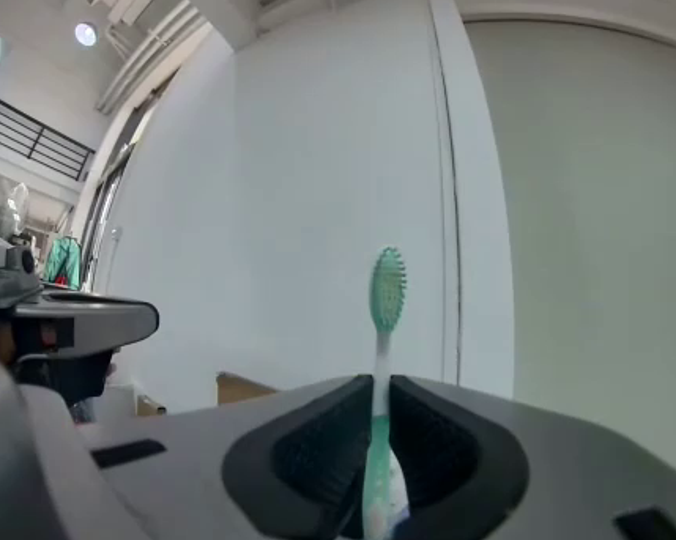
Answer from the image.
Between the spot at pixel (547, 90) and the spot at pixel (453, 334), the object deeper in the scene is the spot at pixel (547, 90).
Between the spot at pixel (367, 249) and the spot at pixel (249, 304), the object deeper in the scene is the spot at pixel (249, 304).
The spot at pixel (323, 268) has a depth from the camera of 0.537 m.
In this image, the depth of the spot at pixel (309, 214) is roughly 0.586 m.
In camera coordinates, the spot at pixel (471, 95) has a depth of 0.425 m.
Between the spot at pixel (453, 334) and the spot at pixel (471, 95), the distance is 0.552 m.
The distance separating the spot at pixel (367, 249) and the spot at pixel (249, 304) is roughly 0.343 m.
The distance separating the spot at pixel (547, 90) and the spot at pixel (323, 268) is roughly 0.990 m.
